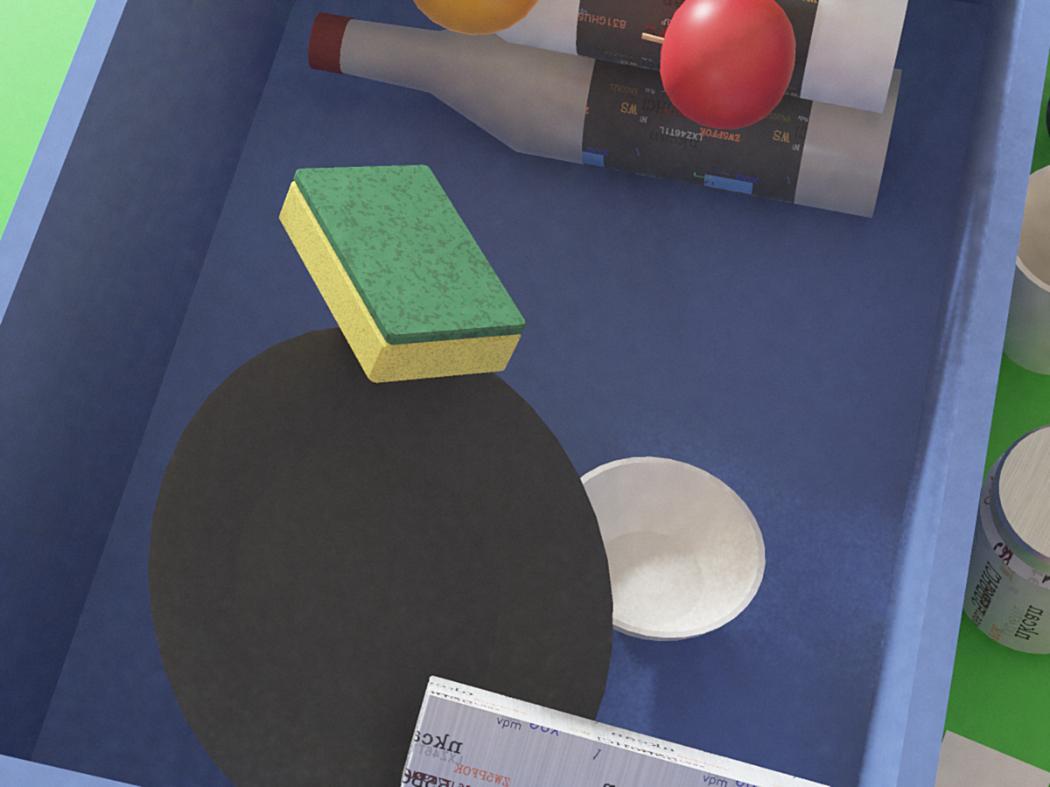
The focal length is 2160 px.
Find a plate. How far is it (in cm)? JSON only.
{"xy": [367, 564], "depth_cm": 90.8}
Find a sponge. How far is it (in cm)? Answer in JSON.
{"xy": [401, 272], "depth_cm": 89.7}
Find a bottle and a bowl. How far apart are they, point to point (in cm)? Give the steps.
Bottle: at (619, 114), depth ≈ 107.6 cm
Bowl: at (674, 546), depth ≈ 101.0 cm
Difference across the image ≈ 21.2 cm
Depth difference = 107.6 - 101.0 = 6.6 cm
Total distance = √(difference across the image² + depth difference²) = √(21.2² + 6.6²) = 22.2 cm
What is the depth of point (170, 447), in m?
1.070
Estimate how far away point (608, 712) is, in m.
1.003
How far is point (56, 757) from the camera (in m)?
0.999
